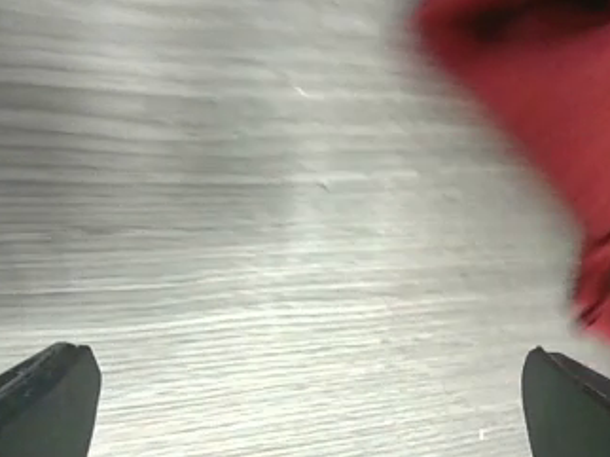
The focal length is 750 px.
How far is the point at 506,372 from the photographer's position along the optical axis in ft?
0.791

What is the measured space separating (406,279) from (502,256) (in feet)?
0.113

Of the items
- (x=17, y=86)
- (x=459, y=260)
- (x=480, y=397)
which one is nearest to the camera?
(x=17, y=86)

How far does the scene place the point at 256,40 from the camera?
171 mm

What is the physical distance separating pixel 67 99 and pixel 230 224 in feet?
0.156

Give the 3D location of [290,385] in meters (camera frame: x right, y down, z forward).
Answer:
(-0.004, 0.044, 0.205)

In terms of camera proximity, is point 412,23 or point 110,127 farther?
point 412,23

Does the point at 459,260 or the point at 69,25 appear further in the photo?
the point at 459,260

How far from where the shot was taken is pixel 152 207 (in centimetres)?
17.3

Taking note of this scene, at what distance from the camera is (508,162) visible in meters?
0.214

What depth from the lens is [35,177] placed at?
0.524 feet

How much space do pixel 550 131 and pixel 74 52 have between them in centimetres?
11.5

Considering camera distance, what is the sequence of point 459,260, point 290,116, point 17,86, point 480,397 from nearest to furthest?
point 17,86 < point 290,116 < point 459,260 < point 480,397

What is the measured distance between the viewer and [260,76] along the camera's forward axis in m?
0.174

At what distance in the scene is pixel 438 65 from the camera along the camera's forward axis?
19.0 centimetres

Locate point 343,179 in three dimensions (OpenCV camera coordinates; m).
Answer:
(0.010, -0.012, 0.192)

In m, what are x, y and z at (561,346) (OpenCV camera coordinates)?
(0.087, 0.040, 0.248)

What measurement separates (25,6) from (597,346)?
0.687ft

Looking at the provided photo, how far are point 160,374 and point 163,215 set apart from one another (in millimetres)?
42

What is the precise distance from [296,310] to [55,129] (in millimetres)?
76

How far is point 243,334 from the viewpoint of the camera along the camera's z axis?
19.3 centimetres

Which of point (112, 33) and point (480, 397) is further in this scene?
point (480, 397)

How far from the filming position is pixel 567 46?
17.4cm
